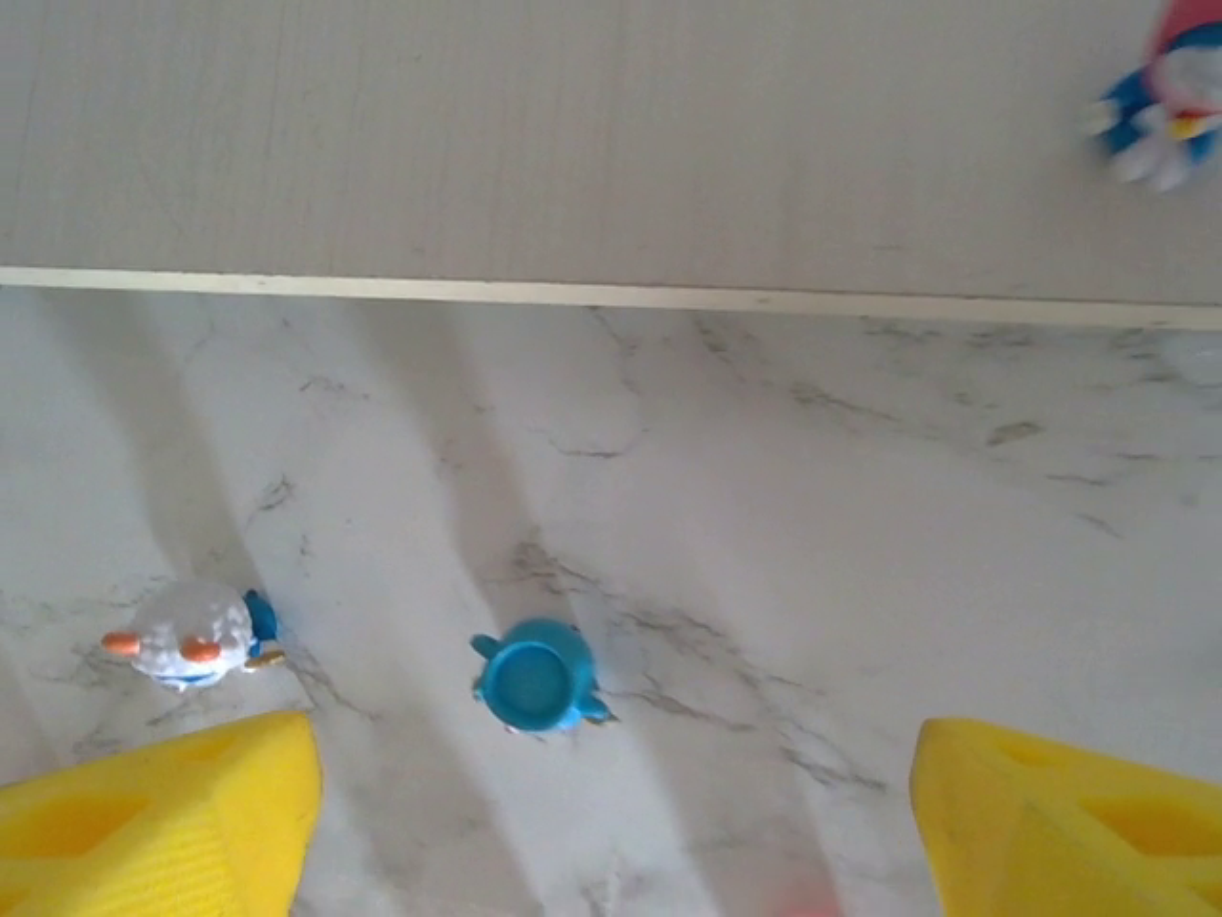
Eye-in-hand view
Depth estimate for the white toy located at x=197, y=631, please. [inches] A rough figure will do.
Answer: Approx. 8 inches.
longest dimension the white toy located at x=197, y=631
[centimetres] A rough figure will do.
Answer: Approx. 4 centimetres.
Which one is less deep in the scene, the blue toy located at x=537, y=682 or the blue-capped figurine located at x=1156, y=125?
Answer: The blue-capped figurine.
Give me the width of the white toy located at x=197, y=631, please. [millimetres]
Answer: Approx. 29 millimetres.
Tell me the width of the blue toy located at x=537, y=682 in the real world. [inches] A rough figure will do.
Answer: Approx. 1 inch.
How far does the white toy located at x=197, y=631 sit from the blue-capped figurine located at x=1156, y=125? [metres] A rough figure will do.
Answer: Approx. 0.25 metres.
